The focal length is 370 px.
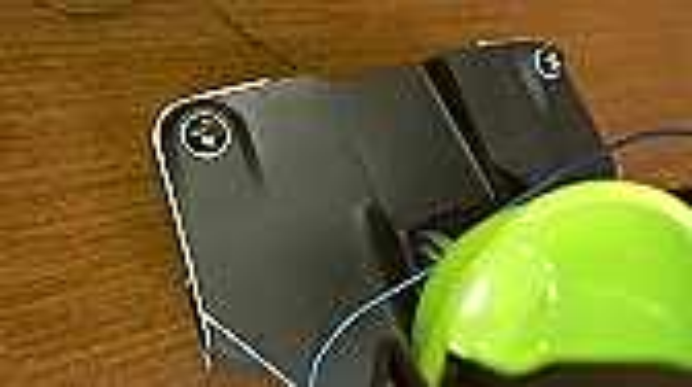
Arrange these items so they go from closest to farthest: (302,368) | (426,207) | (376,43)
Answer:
1. (302,368)
2. (426,207)
3. (376,43)

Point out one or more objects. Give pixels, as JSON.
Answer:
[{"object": "green bowl", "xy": [578, 282]}, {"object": "thin blue cable", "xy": [413, 282]}]

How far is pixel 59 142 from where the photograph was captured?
0.577 meters

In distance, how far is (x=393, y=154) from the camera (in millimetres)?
531

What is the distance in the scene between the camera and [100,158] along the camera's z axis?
573 mm

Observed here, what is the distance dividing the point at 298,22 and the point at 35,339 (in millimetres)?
691

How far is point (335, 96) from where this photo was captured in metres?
0.495

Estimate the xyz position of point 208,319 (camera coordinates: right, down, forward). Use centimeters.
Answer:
(-14.3, 13.0, 38.6)

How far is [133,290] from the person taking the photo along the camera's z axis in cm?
57.7

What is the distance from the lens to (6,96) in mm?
578

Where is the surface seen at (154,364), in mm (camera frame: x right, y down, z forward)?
(-315, 282, 614)

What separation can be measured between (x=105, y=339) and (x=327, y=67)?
0.614m

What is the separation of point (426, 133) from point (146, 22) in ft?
1.734

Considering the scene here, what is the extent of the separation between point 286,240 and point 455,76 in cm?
35.0

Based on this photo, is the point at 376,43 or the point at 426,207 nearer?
the point at 426,207

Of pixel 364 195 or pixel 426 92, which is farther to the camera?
pixel 426 92

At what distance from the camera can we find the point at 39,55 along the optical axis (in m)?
0.618

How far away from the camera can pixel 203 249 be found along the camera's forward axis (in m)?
0.407
